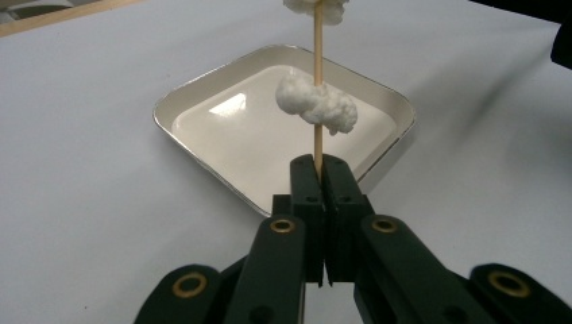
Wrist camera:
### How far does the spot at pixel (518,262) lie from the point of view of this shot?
15.9cm

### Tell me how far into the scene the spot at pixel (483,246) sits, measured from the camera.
16.5cm

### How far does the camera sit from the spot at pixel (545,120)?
24.3cm

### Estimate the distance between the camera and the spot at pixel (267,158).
20.0cm

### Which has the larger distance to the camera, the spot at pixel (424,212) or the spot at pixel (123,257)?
the spot at pixel (424,212)

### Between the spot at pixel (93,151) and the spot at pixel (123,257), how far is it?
8.9cm

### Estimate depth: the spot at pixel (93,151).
20.1cm

